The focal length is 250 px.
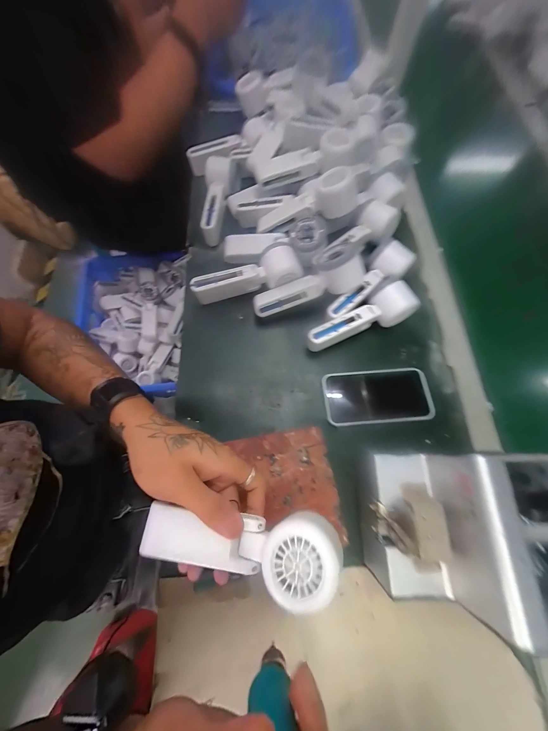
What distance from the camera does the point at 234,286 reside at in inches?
15.43

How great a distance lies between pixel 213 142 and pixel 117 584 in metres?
0.746

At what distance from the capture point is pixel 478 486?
20.3cm

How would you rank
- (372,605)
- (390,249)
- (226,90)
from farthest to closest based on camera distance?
(226,90) → (390,249) → (372,605)

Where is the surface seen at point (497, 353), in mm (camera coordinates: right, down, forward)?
(685, -37, 781)

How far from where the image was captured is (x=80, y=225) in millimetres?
671

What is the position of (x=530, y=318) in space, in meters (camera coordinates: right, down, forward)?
(0.714, -0.131, 0.708)

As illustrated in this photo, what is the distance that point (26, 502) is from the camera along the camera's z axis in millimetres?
251

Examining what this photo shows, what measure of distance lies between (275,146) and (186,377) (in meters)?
0.422

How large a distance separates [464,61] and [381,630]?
128.4 cm

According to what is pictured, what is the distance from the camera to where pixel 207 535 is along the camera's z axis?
0.218m

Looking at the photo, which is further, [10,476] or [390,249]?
[390,249]

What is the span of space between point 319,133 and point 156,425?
0.497m

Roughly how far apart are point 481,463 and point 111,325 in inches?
37.08

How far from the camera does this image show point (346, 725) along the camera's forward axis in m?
0.259

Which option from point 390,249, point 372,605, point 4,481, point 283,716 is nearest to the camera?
point 283,716

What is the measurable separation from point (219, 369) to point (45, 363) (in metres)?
0.199

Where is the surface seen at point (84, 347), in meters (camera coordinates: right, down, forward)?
(-0.223, -0.021, 0.300)

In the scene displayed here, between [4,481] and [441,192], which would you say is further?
[441,192]

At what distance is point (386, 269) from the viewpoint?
388mm

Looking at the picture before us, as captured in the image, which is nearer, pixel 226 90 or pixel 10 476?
pixel 10 476

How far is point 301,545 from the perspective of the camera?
188 mm

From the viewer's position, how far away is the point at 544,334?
70.2 centimetres
